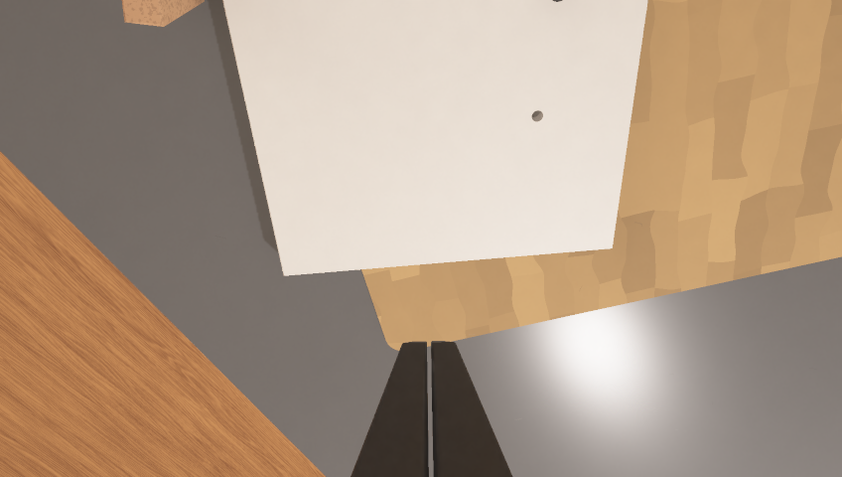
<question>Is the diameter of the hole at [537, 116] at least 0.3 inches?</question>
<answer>no</answer>
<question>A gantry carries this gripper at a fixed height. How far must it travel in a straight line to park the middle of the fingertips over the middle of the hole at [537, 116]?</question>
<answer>2.5 inches</answer>
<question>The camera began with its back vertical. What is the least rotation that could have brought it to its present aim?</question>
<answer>58°</answer>
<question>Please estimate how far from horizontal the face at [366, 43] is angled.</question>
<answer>0°</answer>
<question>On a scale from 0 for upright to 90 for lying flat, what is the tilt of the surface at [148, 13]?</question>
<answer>90°</answer>
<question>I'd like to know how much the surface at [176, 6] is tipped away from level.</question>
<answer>90°</answer>
